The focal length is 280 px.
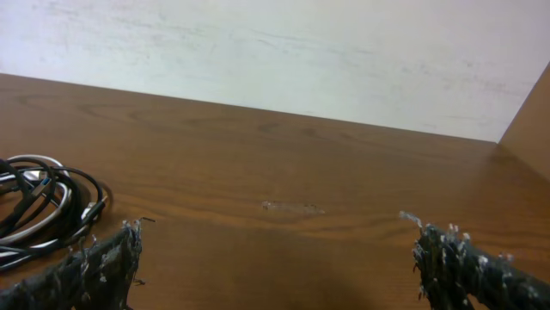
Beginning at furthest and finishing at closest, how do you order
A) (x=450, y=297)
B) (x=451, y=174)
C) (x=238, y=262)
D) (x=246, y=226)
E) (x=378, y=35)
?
(x=378, y=35), (x=451, y=174), (x=246, y=226), (x=238, y=262), (x=450, y=297)

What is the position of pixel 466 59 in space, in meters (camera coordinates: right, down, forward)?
(0.394, -0.190, 0.561)

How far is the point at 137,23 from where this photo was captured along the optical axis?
53.6cm

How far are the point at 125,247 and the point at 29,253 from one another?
25.1 cm

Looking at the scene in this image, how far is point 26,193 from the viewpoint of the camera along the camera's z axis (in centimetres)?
28.7

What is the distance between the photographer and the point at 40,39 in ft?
1.817

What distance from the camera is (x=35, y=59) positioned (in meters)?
0.575

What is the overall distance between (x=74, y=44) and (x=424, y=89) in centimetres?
73.1

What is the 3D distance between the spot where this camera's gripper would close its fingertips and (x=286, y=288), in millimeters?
197

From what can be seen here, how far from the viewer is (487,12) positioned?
516 mm

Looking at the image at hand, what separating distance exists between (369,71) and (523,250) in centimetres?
38.7

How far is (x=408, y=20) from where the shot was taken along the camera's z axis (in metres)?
0.526

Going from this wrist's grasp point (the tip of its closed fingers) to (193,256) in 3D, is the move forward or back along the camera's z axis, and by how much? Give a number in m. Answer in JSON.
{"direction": "forward", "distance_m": 0.188}

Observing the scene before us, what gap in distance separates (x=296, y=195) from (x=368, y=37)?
0.359 metres

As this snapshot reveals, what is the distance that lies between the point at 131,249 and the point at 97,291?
1.5 centimetres

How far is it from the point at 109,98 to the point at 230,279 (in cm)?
47.0

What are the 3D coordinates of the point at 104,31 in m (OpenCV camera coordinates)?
(-0.331, -0.240, 0.544)

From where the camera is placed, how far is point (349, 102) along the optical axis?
2.012 feet

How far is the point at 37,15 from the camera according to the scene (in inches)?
20.96

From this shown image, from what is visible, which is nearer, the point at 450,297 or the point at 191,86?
the point at 450,297

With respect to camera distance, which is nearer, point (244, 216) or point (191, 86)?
point (244, 216)

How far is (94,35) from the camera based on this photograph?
548mm

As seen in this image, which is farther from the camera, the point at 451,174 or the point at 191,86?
the point at 191,86

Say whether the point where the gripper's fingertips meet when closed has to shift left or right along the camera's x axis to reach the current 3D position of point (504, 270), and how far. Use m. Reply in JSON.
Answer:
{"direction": "right", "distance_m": 0.053}

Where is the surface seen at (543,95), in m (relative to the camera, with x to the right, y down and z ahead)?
(0.551, -0.118, 0.562)

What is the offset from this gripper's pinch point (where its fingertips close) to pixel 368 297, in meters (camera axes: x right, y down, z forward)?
(0.094, 0.106, 0.177)

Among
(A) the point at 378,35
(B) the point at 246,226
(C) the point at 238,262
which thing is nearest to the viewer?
(C) the point at 238,262
